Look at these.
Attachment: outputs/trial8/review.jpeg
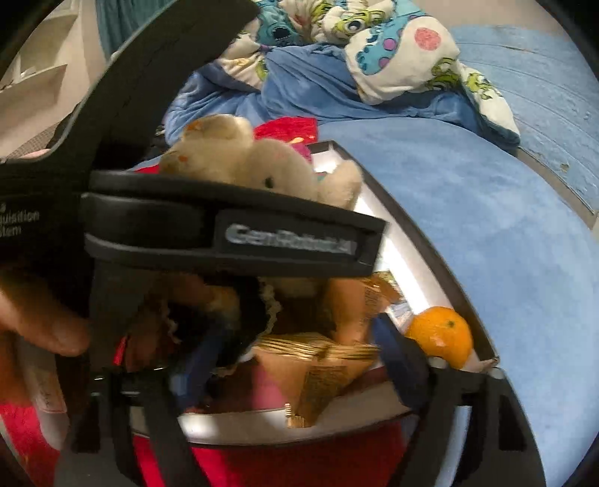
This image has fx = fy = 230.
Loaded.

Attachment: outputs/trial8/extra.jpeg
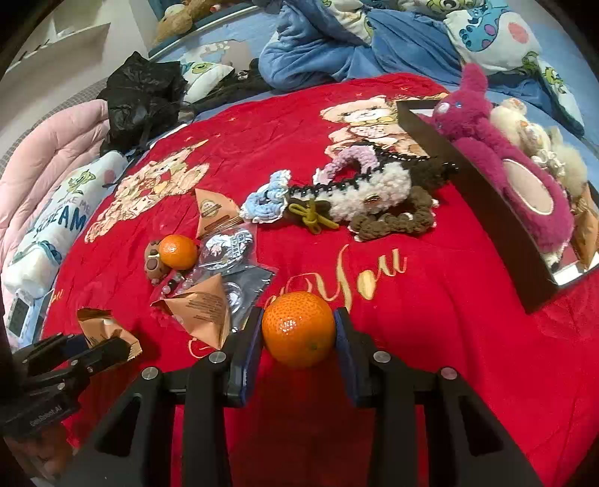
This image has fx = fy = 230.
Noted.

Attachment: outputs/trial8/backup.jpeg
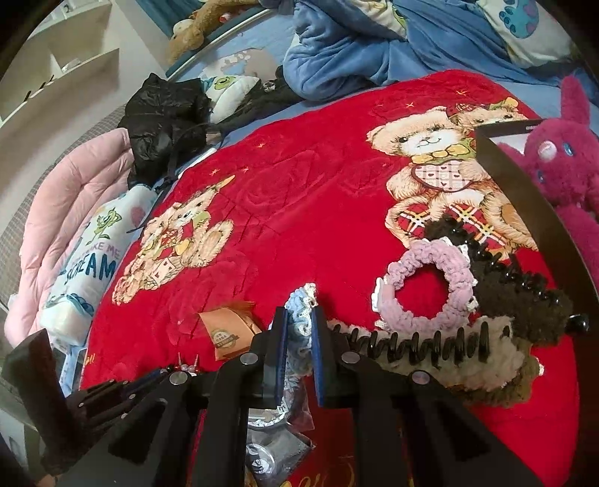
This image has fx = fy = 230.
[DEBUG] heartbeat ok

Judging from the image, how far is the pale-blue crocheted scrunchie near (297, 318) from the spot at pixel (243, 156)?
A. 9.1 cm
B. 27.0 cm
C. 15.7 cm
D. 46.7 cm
D. 46.7 cm
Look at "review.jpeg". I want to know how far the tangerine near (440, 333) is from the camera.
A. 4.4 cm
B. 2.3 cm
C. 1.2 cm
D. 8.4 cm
D. 8.4 cm
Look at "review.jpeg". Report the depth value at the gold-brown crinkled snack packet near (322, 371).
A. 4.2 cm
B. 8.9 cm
B. 8.9 cm
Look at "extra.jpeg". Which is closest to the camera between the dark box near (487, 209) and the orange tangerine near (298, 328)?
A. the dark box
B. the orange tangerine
B. the orange tangerine
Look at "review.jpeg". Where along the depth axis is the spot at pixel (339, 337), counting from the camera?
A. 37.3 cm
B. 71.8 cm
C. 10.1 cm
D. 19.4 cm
C. 10.1 cm
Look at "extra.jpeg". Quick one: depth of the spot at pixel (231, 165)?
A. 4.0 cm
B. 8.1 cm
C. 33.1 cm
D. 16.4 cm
C. 33.1 cm
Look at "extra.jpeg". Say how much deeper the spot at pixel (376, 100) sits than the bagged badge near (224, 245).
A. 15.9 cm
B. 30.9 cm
A. 15.9 cm
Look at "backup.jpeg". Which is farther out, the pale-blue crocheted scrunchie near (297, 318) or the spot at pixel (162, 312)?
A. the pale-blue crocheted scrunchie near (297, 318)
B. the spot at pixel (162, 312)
B. the spot at pixel (162, 312)
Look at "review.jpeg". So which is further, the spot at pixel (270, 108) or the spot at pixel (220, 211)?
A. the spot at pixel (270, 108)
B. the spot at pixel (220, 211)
A. the spot at pixel (270, 108)
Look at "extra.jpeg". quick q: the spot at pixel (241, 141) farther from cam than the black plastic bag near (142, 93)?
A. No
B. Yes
A. No
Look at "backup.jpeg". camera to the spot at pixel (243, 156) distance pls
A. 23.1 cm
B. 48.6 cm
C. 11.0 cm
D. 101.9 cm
B. 48.6 cm
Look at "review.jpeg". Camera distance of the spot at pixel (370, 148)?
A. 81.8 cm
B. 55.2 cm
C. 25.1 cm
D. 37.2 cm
D. 37.2 cm
